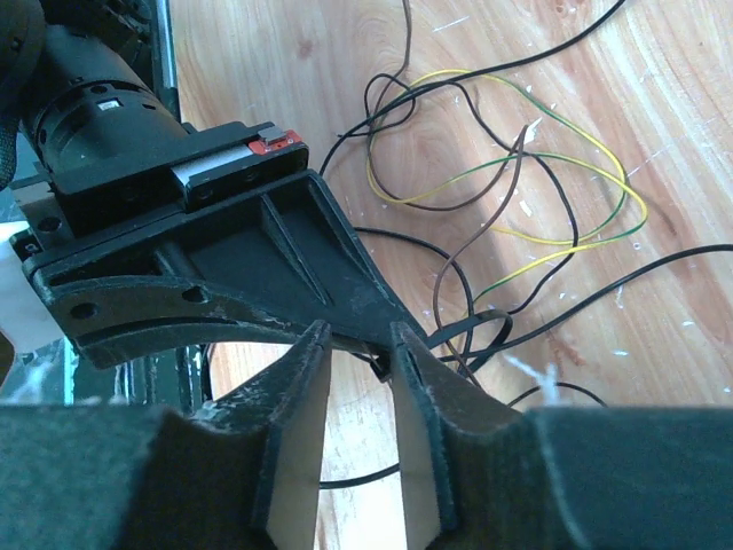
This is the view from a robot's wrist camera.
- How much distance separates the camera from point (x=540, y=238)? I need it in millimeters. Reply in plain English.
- Seen from the camera, point (x=540, y=238) lies at a depth of 224 millimeters.
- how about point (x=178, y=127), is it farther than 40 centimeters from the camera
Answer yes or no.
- No
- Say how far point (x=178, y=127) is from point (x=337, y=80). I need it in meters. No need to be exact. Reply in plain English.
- Point (x=178, y=127) and point (x=337, y=80) are 0.15 meters apart.
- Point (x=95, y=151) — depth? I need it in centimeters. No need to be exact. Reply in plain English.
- The range from the camera to point (x=95, y=151) is 16 centimeters.
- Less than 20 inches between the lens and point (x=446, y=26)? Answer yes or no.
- Yes
